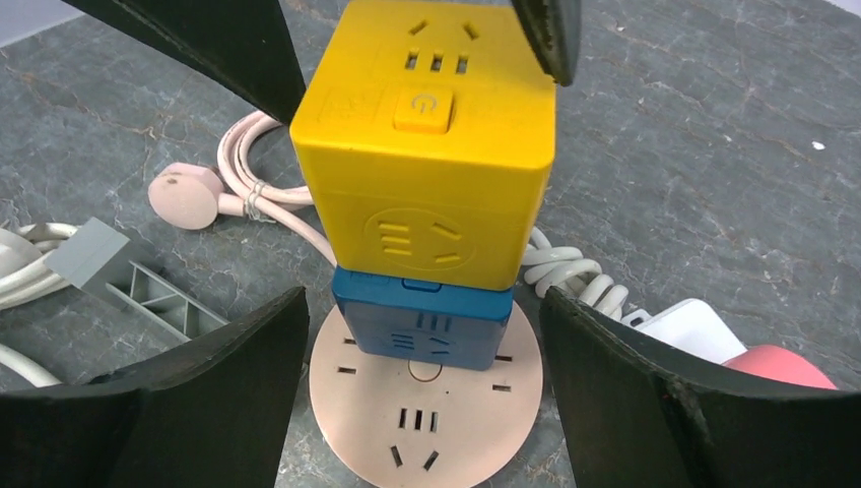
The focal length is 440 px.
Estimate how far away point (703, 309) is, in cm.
19.6
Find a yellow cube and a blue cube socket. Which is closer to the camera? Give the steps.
Yellow cube: pixel (422, 127), depth ≈ 9.5 cm
Blue cube socket: pixel (419, 320), depth ≈ 14.7 cm
Compare the depths: 9.5 < 14.7
Answer: yellow cube
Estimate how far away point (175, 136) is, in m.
0.298
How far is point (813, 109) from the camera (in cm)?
29.7
